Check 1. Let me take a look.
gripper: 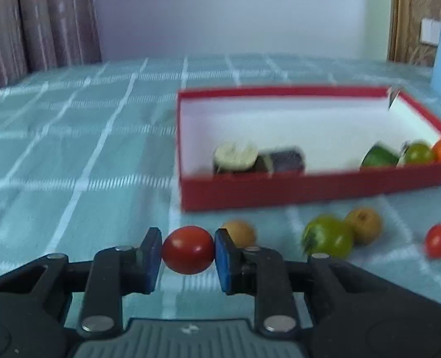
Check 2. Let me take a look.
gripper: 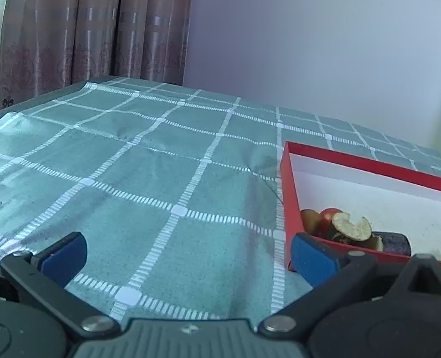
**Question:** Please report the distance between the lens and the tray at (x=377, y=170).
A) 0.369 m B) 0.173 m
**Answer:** A

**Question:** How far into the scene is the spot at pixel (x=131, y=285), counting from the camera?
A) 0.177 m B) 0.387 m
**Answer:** A

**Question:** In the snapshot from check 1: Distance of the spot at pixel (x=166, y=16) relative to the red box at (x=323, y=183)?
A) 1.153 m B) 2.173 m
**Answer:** A

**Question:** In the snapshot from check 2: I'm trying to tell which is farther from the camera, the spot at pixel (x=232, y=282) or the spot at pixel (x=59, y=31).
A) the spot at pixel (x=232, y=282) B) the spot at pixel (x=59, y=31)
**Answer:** B

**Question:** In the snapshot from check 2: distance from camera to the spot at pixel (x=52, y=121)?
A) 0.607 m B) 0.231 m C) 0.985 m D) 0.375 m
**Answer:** D

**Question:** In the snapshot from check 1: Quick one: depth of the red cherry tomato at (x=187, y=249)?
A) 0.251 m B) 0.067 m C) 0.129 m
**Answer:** C

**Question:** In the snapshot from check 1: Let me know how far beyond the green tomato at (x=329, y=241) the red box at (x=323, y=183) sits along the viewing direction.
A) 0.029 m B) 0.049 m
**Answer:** B

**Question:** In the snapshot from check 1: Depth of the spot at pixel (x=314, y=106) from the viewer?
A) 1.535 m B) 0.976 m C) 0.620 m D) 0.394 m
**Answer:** D

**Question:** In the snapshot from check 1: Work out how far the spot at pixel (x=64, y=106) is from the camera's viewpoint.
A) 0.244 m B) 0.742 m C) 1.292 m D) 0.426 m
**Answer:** D

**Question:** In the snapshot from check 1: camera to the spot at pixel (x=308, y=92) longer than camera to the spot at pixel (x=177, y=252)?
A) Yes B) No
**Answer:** A

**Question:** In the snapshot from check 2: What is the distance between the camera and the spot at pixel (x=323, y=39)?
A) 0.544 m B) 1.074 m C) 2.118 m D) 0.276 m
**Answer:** B

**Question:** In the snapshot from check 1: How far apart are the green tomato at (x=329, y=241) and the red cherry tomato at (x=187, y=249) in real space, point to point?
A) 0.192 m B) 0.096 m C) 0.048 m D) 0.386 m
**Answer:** B

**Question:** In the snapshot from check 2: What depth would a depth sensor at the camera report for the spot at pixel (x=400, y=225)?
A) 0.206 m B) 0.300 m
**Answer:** B

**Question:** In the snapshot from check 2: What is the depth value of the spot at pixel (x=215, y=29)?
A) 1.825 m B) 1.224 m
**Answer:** B

